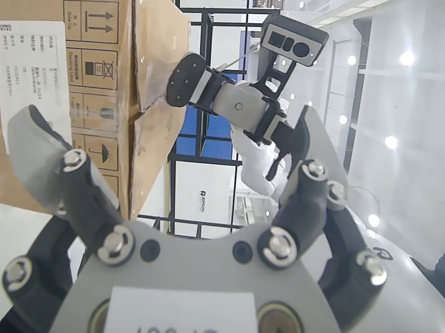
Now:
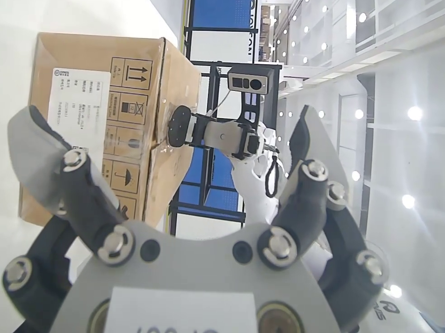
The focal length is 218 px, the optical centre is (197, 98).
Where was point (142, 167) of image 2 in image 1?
[121, 141]
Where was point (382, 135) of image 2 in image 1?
[372, 81]
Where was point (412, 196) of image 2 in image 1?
[395, 138]
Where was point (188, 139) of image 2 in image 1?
moved
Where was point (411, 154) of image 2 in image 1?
[398, 99]
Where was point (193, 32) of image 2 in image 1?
out of view
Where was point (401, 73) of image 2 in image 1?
[398, 18]
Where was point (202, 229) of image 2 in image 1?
[199, 173]
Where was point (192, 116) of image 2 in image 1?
moved
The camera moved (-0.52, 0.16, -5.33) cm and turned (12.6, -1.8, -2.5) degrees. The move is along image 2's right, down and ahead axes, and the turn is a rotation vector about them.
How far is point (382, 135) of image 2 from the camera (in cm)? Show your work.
In image 1: (372, 81)
Lens distortion: too large to triangulate
Depth: about 429.3 cm
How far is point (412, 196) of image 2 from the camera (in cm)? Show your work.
In image 1: (395, 138)
Lens distortion: too large to triangulate
Depth: about 366.5 cm
